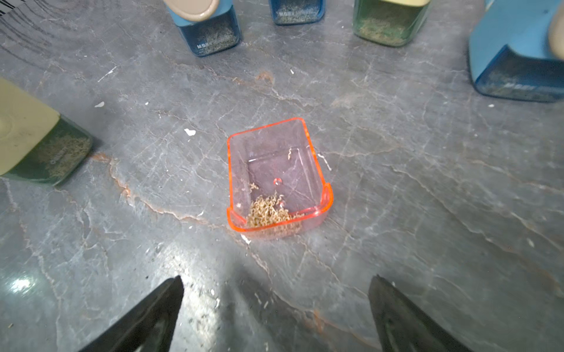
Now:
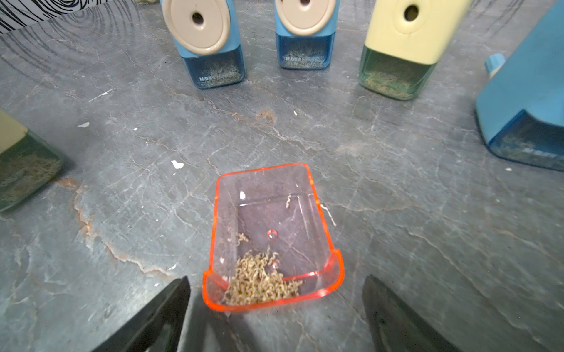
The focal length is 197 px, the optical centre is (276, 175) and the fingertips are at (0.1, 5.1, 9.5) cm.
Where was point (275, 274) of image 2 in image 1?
[282, 210]
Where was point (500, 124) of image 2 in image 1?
[486, 62]
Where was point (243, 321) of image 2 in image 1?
[261, 245]
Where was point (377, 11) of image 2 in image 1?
out of view
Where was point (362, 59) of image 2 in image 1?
[355, 7]
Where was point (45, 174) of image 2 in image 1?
[81, 152]
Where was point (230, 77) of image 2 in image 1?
[226, 41]
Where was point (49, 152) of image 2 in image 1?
[80, 132]
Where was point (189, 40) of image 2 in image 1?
[182, 7]
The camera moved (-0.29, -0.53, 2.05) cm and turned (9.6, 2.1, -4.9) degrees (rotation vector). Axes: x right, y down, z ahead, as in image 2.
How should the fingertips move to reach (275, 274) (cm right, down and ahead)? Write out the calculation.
Match in image 1: (282, 210)
Lens distortion: small, but non-square pixels can throw off triangulation
Depth ≈ 10.5 cm
Right of the camera ≈ 0.0 cm
Down from the camera ≈ 4.9 cm
From the fingertips = (right, down, depth) - fingertips = (0.0, 4.9, 10.5) - (0.1, 5.1, 9.5) = (-0.1, -0.2, 1.0) cm
Between the fingers? maybe
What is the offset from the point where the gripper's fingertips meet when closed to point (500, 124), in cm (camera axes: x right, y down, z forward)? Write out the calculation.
Match in image 1: (486, 62)
Lens distortion: small
Corrected for the turn = (486, 62) rotated by (-9.6, -2.1, 4.9) degrees = (464, 121)
Disparity in x = 464 - 500 = -36 px
Pixels from centre = 464 - 276 = 188 px
Depth = (focal length × move right - pixels from centre × move ahead) / disparity = (197 × (-0.29) - 188 × 2.05) / (-36) = (-57.13 - 385.4) / (-36) = -442.53 / (-36) = 12.3 cm
Right of the camera ≈ 14.1 cm
Down from the camera ≈ -2.9 cm
From the fingertips = (right, down, depth) - fingertips = (14.1, -2.9, 12.3) - (0.1, 5.1, 9.5) = (14.0, -8.0, 2.8) cm
Between the fingers? no
